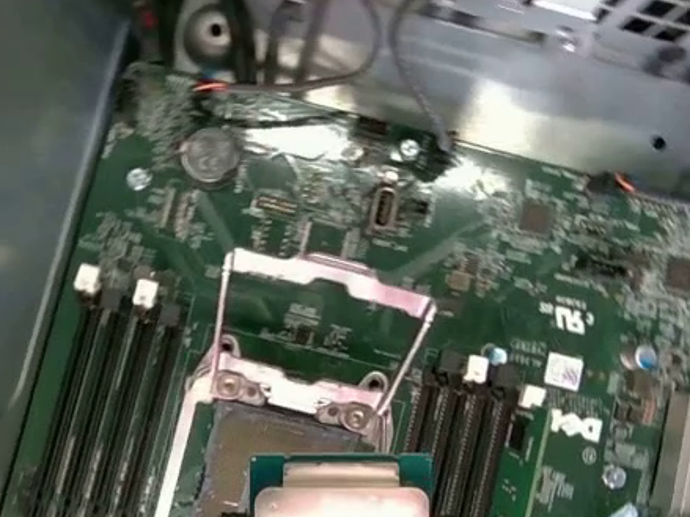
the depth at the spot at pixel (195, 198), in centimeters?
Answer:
Looks like 22.7 centimeters.
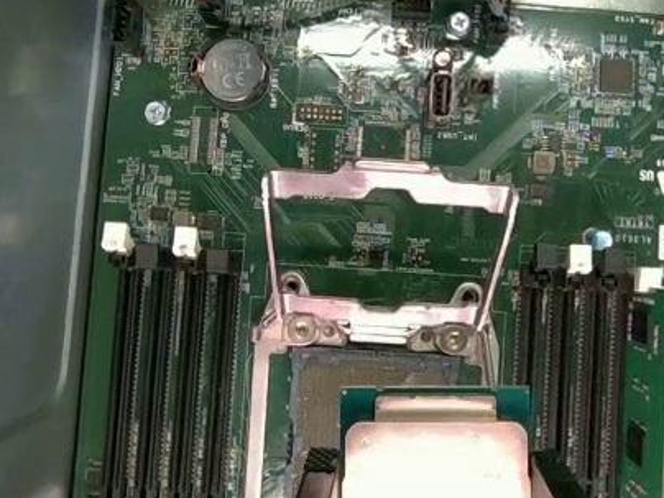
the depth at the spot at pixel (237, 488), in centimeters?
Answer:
Looks like 20.8 centimeters.
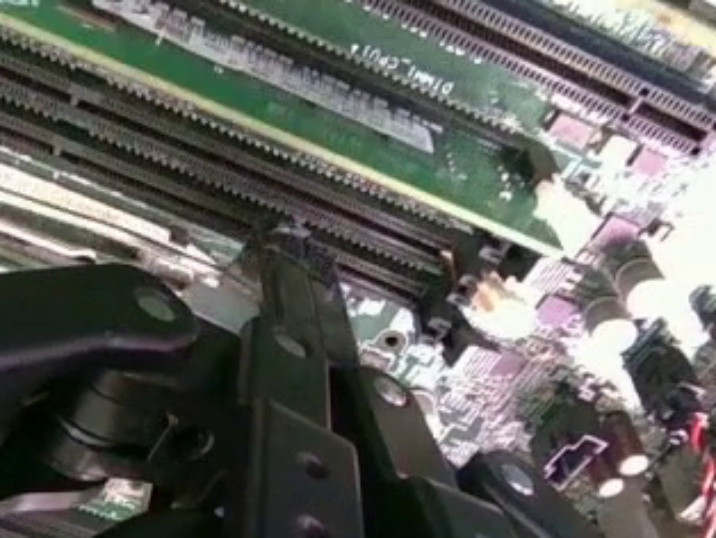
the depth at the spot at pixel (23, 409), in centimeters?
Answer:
Looks like 10.2 centimeters.
